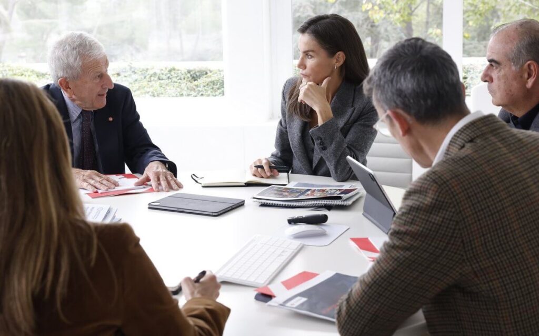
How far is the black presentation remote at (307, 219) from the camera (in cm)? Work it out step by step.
Opposite edges: (287, 219), (328, 219)
Physical size ≈ 13.7 cm
Size in the image = 328 - 287 = 41 px
Focal length ≈ 600 px
Distance from the camera = focal length · physical size / size in the image = 600 · 13.7 / 41 = 200.5 cm
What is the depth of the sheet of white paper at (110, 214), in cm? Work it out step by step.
Opposite edges: (112, 207), (105, 222)
Physical size ≈ 6.1 cm
Size in the image = √((112 - 105)² + (222 - 207)²) = 17 px
Distance from the camera = focal length · physical size / size in the image = 600 · 6.1 / 17 = 215.3 cm
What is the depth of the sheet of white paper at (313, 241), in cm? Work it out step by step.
Opposite edges: (276, 231), (347, 230)
Physical size ≈ 22.9 cm
Size in the image = √((347 - 276)² + (231 - 230)²) = 71 px
Distance from the camera = focal length · physical size / size in the image = 600 · 22.9 / 71 = 193.5 cm
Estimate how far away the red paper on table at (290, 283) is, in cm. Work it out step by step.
Opposite edges: (262, 293), (317, 273)
Physical size ≈ 14.8 cm
Size in the image = √((317 - 262)² + (293 - 273)²) = 59 px
Distance from the camera = focal length · physical size / size in the image = 600 · 14.8 / 59 = 150.5 cm
